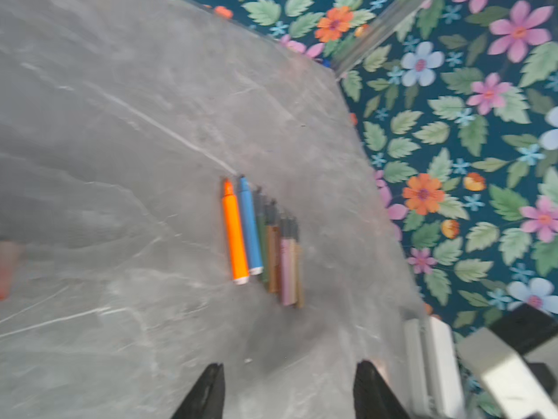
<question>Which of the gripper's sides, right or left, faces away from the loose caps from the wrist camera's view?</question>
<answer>right</answer>
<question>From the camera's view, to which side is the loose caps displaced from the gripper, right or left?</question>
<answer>left</answer>
